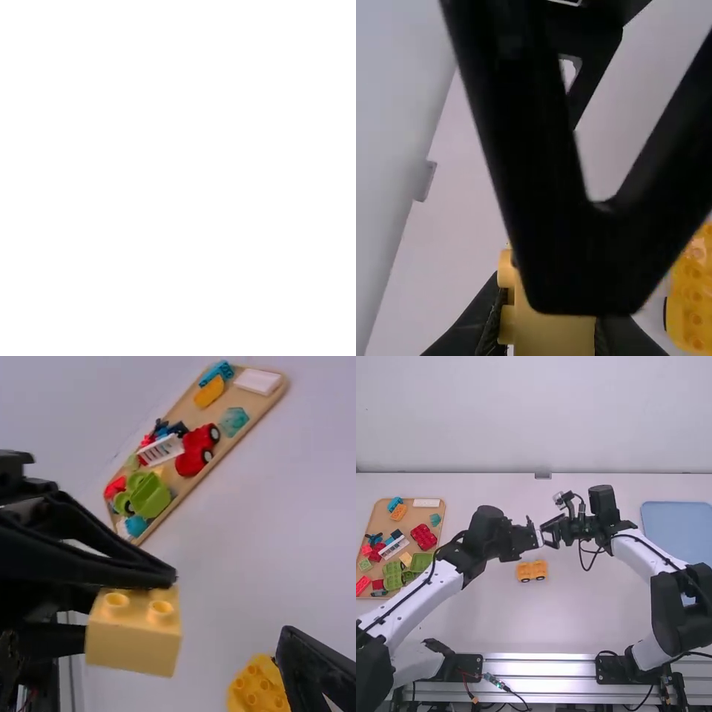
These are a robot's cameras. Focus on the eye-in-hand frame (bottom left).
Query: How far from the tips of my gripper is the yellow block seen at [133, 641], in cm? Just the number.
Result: 0.6
